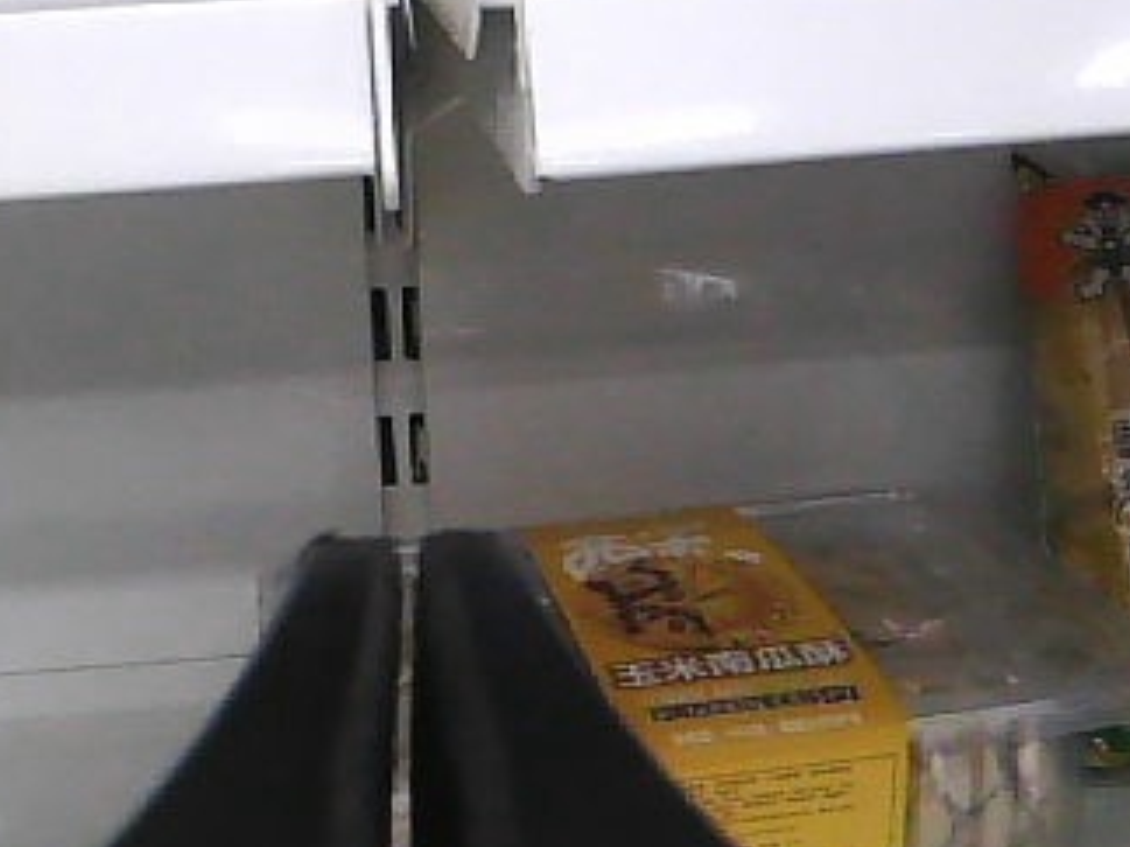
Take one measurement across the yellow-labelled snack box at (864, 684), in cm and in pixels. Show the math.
True size ~ 15.1 cm
Opposite edges: (647, 515), (1064, 840)
Size in pixels = sqrt((1064 - 647)**2 + (840 - 515)**2) = 529 px
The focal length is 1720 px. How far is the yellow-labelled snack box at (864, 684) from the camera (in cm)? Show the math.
Depth = focal length * true size / size in pixels = 1720 * 15.1 / 529 = 49.1 cm
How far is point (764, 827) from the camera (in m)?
0.44
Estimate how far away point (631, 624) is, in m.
0.49
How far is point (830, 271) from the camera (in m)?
0.63
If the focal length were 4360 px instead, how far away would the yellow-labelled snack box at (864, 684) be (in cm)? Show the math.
Depth = focal length * true size / size in pixels = 4360 * 15.1 / 529 = 124.5 cm
